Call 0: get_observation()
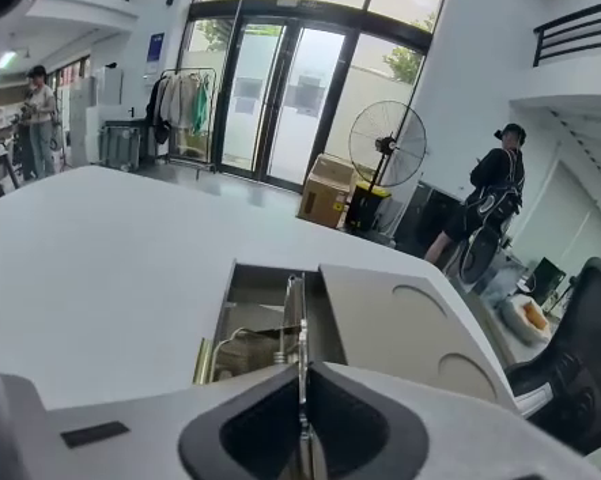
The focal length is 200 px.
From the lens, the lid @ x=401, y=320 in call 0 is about 0.19 m away.
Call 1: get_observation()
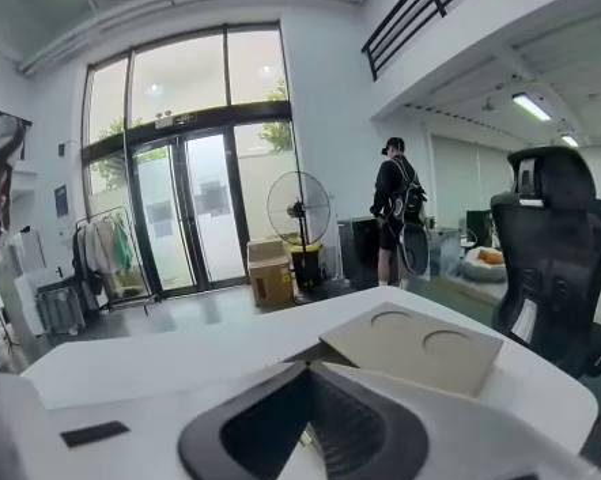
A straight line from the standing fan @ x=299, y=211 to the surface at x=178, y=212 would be 1.91 m long.
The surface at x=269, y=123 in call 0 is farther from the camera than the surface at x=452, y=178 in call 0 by 0.50 m.
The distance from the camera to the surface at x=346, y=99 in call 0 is 2.43 m.
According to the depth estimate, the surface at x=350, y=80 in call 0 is 2.31 m from the camera.
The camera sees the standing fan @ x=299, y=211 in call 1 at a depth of 2.14 m.
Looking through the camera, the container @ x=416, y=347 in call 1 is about 0.24 m away.
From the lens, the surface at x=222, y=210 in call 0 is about 0.39 m away.
